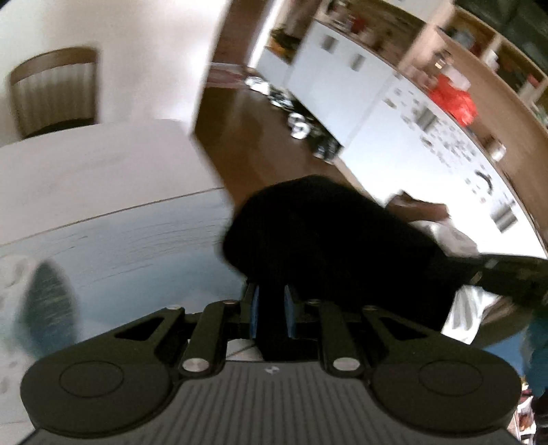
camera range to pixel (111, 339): 6.3 cm
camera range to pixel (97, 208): 36.6 cm
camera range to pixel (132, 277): 33.7 cm
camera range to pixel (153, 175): 46.7 cm
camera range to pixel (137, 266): 35.1 cm
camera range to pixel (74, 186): 36.3 cm
